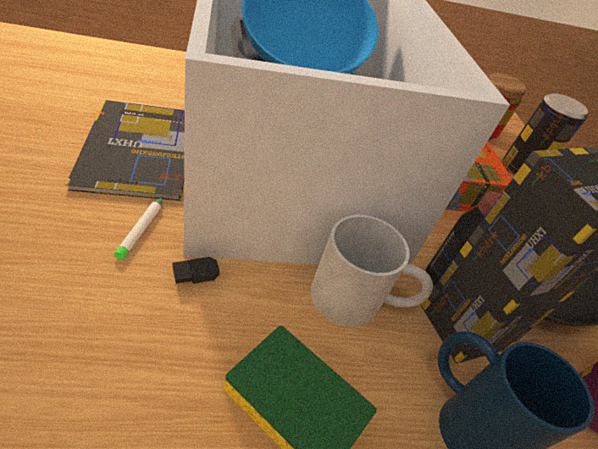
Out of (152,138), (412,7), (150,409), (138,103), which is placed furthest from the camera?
(138,103)

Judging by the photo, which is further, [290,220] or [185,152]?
[290,220]

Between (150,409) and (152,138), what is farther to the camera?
(152,138)

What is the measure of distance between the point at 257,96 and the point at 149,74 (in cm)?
45.7

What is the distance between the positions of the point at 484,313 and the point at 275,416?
20.7cm

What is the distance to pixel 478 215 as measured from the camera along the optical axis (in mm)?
433

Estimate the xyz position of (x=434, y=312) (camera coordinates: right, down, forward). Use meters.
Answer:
(0.143, 0.093, 0.452)

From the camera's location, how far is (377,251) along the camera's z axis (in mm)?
448

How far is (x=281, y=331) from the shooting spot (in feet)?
1.260

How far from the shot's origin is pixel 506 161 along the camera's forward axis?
27.99 inches

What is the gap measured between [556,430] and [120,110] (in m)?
0.608

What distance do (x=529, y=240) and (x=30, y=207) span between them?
19.33 inches

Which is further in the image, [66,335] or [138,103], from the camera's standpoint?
[138,103]

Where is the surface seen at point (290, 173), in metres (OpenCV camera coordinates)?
(-0.007, -0.046, 0.385)

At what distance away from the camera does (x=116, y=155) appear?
20.92 inches

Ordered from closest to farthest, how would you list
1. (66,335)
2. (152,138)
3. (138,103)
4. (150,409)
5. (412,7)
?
(150,409) < (66,335) < (412,7) < (152,138) < (138,103)

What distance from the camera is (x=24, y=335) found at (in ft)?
1.179

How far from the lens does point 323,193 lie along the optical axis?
40.7 centimetres

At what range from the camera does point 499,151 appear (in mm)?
752

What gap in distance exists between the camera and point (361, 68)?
694 mm

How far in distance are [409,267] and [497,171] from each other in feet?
0.928

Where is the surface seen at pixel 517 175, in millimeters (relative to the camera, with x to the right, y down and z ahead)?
(173, -38, 341)

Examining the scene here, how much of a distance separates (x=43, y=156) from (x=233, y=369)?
14.66 inches
